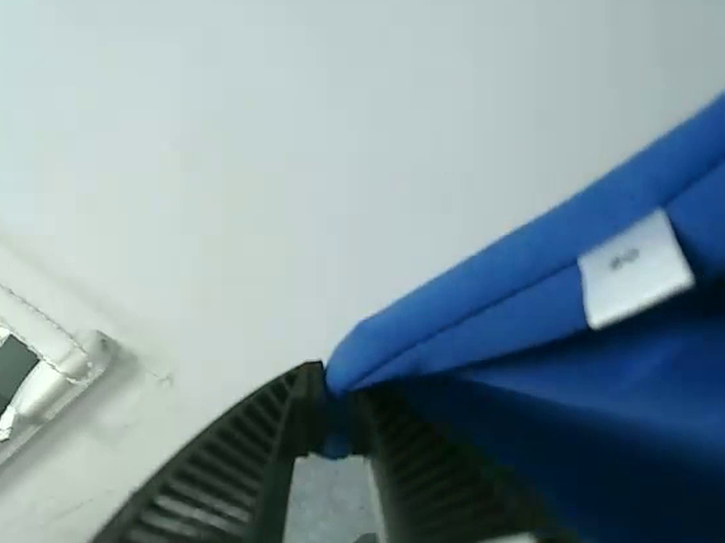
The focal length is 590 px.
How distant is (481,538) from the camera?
0.08 metres

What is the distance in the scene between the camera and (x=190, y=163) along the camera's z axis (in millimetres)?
597

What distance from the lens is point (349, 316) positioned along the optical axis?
2.236 ft

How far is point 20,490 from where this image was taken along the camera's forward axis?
796mm

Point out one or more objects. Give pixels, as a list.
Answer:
- blue shirt (576, 355)

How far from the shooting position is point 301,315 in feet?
2.23

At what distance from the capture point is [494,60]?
0.55 meters

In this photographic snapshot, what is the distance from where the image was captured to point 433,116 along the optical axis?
572mm

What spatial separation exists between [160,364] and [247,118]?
32.1 cm

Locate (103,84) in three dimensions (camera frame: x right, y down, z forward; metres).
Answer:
(-0.242, -0.176, 0.558)

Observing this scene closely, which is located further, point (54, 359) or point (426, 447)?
point (54, 359)

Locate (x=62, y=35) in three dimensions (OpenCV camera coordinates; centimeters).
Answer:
(-27.1, -21.3, 53.8)

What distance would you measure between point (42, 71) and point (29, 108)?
4.0cm

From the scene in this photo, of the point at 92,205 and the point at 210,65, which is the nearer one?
the point at 210,65

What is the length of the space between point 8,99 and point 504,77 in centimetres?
46.8

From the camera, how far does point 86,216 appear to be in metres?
0.62

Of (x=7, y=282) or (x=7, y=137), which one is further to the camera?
(x=7, y=282)

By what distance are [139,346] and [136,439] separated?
14.8 centimetres
